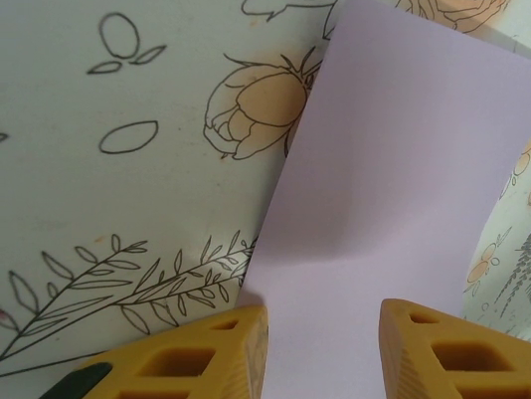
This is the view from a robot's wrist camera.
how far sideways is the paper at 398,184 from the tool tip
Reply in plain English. My estimate is 1.9 centimeters to the right.
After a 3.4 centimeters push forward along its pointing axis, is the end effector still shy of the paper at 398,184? no
